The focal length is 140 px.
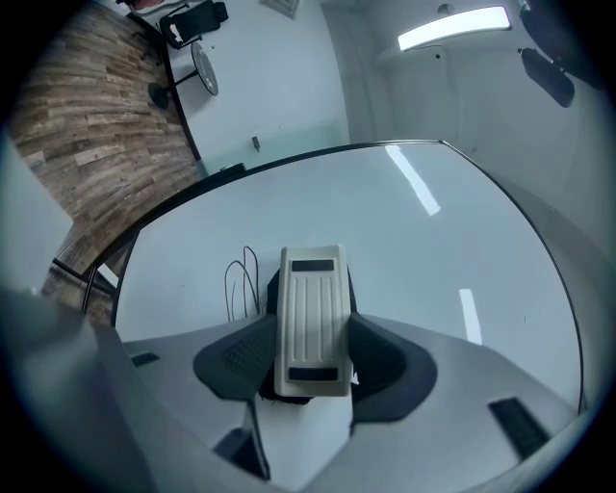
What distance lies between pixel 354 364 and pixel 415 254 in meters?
0.118

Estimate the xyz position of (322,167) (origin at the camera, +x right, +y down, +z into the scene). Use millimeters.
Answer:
(22, -139, 236)

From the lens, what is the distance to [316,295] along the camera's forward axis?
0.322ft

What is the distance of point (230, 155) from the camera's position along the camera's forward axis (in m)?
1.696

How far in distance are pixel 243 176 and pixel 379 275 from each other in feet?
0.925

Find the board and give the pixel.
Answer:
(453, 242)

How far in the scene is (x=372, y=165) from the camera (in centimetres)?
22.5

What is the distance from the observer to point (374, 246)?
0.468 ft

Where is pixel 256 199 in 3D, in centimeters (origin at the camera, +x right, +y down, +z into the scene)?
(-8.2, -7.1, 20.9)

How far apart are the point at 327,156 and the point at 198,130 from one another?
2368 mm

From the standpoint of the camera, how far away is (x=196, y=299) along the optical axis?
0.444 ft

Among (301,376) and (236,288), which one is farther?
(236,288)

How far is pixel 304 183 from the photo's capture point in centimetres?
21.5

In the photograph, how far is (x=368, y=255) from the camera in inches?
5.47

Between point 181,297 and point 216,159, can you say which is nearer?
point 181,297

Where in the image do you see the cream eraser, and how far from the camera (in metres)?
[313,317], 0.094 metres

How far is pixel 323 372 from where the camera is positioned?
0.077m

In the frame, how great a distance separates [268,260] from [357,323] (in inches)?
4.20

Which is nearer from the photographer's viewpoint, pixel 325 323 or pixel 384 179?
pixel 325 323
